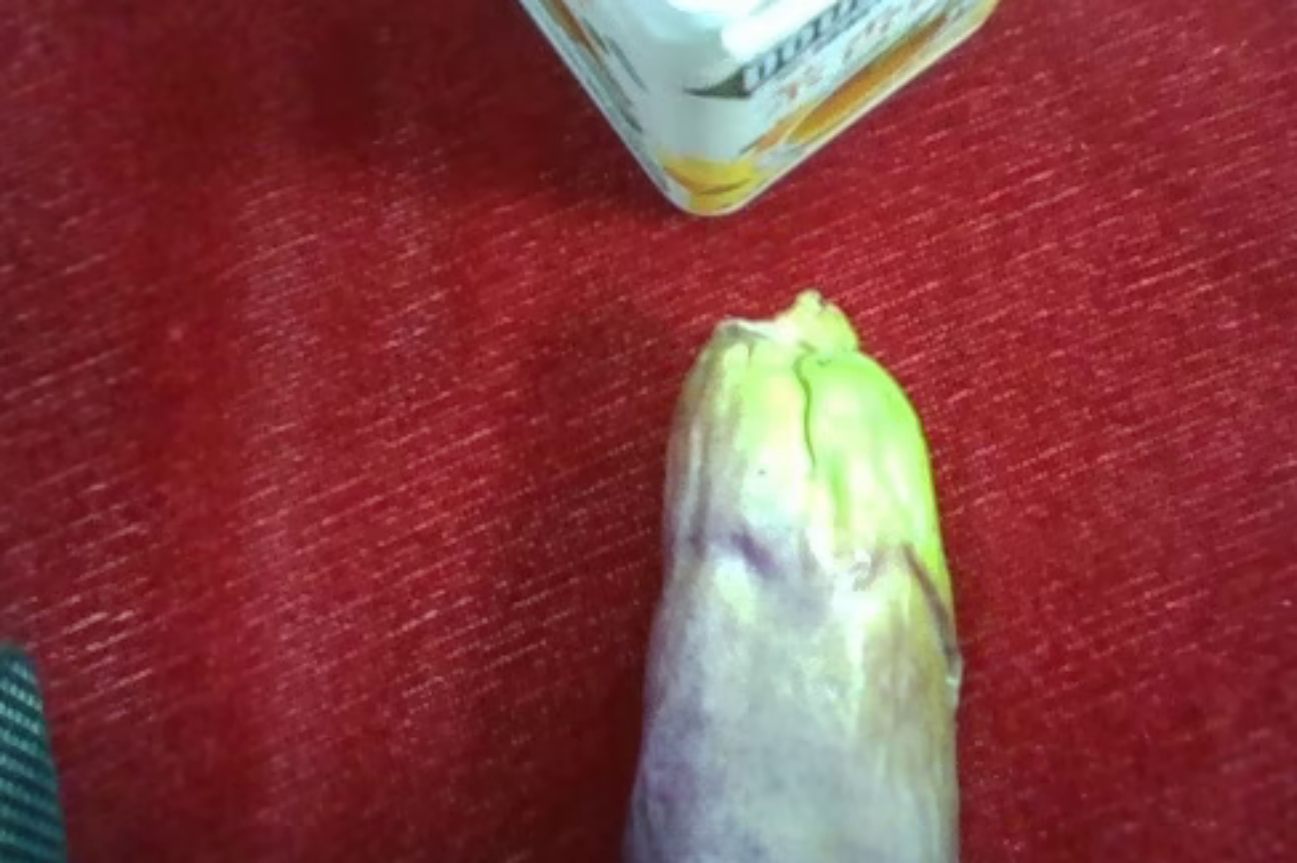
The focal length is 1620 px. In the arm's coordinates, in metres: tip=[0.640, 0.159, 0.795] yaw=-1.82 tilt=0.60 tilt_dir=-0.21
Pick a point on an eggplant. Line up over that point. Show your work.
Eggplant: pixel (789, 843)
Where the gripper would land: (721, 728)
Offset right in the image ≈ 0.006 m
Offset up in the image ≈ -0.010 m
Image right, in the arm's axes = (cos(yaw), sin(yaw)) = (cos(-1.82), sin(-1.82)) = (-0.247, -0.969)
Image up, in the arm's axes = (-sin(yaw), cos(yaw)) = (0.969, -0.247)
Move = offset right * image right + offset up * image up = 0.006 * (-0.247, -0.969) + (-0.010) * (0.969, -0.247) = (-0.011, -0.003) m
Target = tip + move = (0.640, 0.159) + (-0.011, -0.003) = (0.629, 0.156) m
Distance to move = sqrt((-0.011)^2 + (-0.003)^2) = 0.011 m
Lined up to begin with (within 0.02 m)? 0.011 < 0.02, so yes
